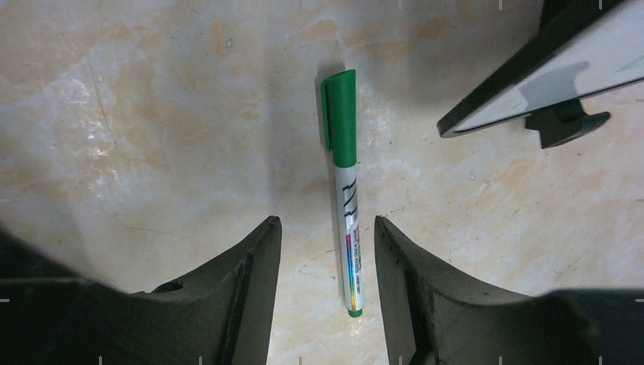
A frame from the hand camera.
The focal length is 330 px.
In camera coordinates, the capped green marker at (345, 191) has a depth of 15.8 cm.
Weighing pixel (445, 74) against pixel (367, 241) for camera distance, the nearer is pixel (445, 74).
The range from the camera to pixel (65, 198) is 13.8 cm.
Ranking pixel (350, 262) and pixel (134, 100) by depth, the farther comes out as pixel (350, 262).
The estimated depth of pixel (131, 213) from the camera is 14.7 cm.
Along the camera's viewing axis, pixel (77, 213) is 14.2 cm out.
